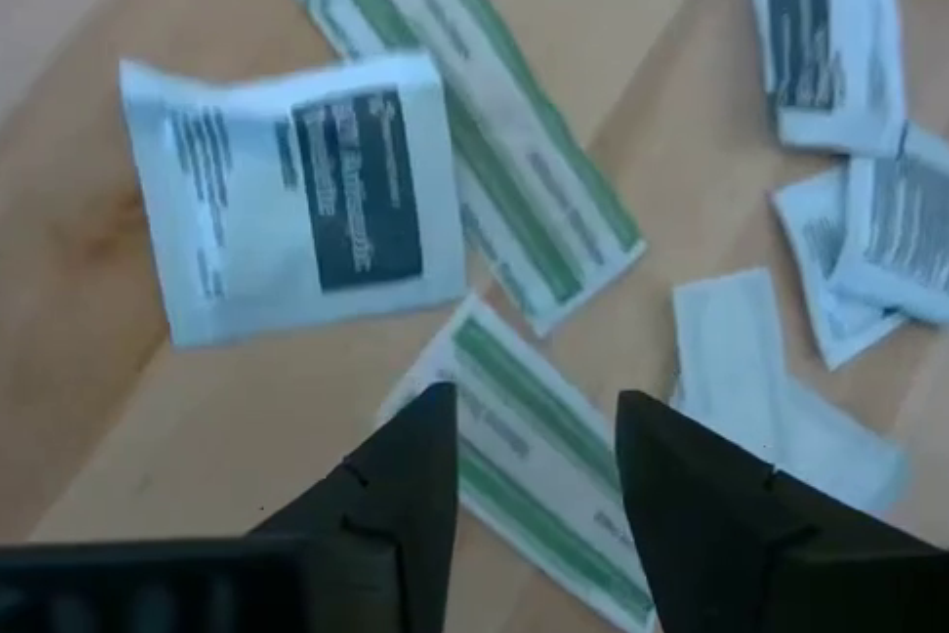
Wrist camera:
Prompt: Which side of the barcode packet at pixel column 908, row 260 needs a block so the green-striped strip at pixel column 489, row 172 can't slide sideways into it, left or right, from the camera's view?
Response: left

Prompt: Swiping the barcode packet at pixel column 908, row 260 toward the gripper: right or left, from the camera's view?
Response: left

